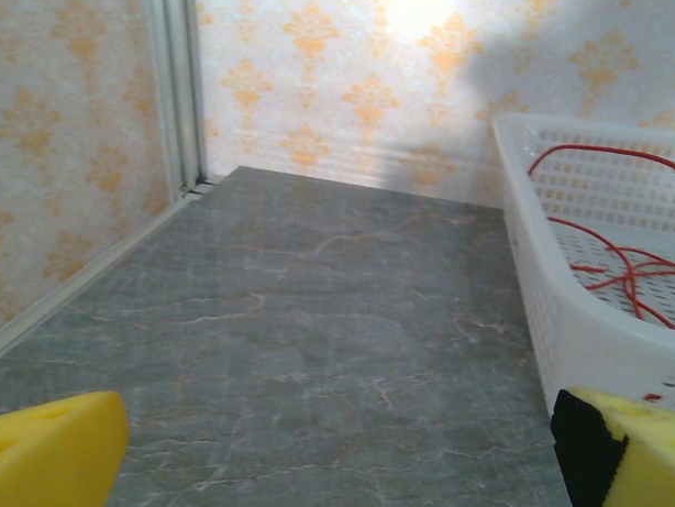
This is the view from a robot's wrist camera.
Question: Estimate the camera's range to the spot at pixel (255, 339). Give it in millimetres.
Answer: 280mm

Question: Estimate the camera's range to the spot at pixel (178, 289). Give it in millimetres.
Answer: 318mm

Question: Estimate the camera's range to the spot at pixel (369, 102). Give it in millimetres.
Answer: 470mm

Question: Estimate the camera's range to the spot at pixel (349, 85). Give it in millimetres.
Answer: 466mm

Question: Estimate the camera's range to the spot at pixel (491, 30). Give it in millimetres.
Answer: 412mm

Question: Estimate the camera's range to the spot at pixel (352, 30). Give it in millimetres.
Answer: 439mm

